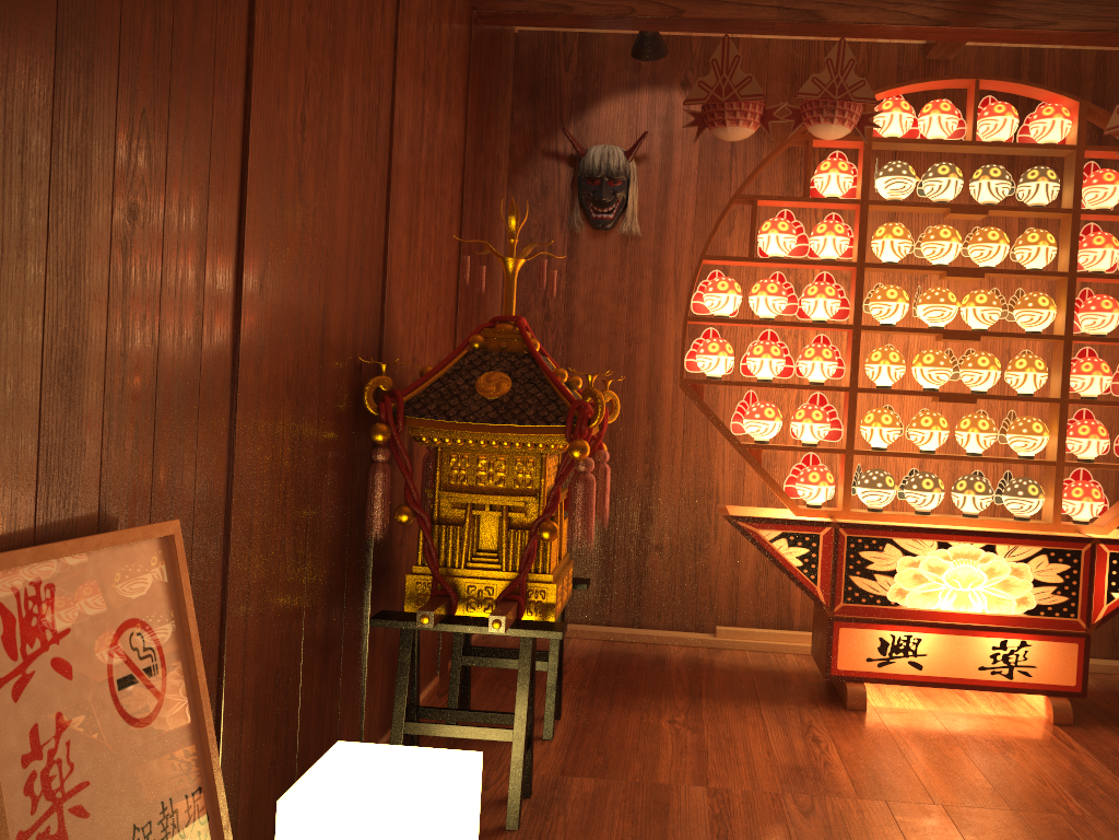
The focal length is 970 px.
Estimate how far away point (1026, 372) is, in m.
3.36
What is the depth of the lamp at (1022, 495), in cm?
343.7
